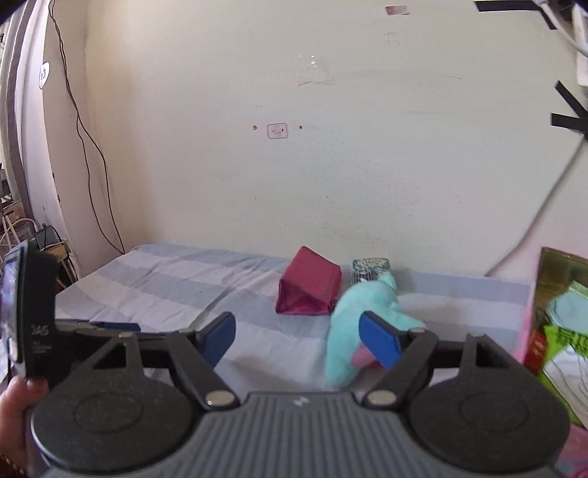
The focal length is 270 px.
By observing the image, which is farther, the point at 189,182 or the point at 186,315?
the point at 189,182

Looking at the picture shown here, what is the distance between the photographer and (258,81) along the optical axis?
13.70 inches

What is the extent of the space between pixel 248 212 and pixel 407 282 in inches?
11.05

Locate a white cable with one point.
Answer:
(530,228)

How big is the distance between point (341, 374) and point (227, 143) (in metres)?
0.38

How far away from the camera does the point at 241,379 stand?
0.23 metres

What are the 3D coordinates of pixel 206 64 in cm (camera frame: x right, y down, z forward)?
(-15.9, -31.7, 35.7)

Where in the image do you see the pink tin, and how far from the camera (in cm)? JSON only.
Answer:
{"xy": [529, 331], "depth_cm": 14.6}

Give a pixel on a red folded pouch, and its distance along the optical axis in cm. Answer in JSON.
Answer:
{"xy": [309, 291], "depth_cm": 30.3}

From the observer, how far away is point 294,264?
13.09 inches

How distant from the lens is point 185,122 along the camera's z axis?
0.42 metres

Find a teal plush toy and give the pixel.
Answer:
[367,305]

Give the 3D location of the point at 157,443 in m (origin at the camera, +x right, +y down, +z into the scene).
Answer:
(-0.028, 0.037, 0.038)

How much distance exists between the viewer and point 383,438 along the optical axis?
4.3 cm

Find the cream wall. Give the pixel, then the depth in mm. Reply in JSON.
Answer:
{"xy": [294, 165], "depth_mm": 393}

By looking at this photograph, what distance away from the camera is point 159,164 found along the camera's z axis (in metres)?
0.49

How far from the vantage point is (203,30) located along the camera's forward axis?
1.069 feet

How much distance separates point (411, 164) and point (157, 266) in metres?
0.47

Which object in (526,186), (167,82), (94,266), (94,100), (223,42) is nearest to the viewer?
(526,186)

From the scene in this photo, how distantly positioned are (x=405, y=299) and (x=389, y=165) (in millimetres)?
179

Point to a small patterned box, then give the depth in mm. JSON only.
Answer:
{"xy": [370, 268], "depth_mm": 359}

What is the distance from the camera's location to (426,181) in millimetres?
333

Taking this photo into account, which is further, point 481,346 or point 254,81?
point 254,81
